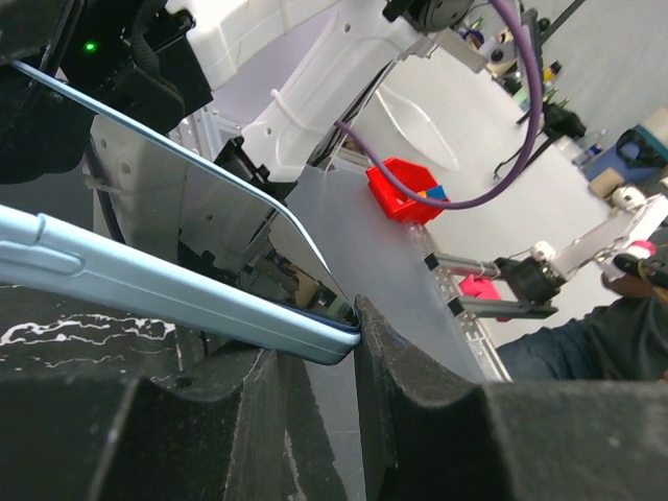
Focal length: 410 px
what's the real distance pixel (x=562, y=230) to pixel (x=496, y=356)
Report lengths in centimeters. 150.3 centimeters
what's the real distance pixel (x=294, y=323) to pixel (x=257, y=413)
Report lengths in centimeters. 3.2 centimeters
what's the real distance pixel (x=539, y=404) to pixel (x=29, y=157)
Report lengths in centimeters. 13.5 centimeters
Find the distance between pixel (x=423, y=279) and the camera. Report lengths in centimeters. 79.3 centimeters
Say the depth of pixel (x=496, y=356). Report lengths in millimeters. 782 millimeters
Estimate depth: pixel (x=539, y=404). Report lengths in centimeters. 3.2 centimeters
